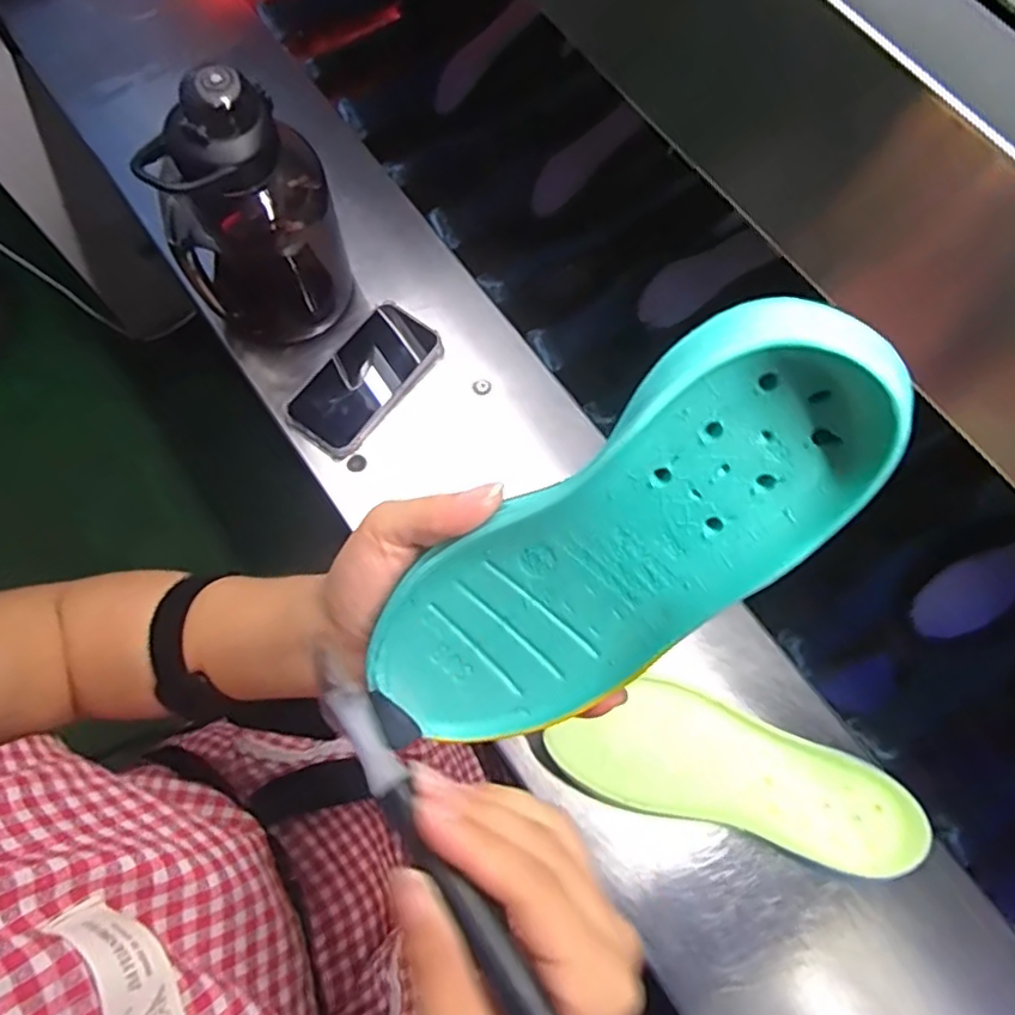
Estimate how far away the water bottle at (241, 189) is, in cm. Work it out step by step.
Endpoints: (190, 69), (320, 335)
Real size ~ 24.7 cm
Size in the image = sqrt((320 - 190)**2 + (335 - 69)**2) = 296 px
Focal length ~ 690 px
Depth = focal length * real size / size in the image = 690 * 24.7 / 296 = 57.6 cm
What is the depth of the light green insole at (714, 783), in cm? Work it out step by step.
Endpoints: (543, 731), (931, 847)
Real size ~ 30.5 cm
Size in the image = sqrt((931 - 543)**2 + (847 - 731)**2) = 405 px
Depth = focal length * real size / size in the image = 690 * 30.5 / 405 = 52.0 cm
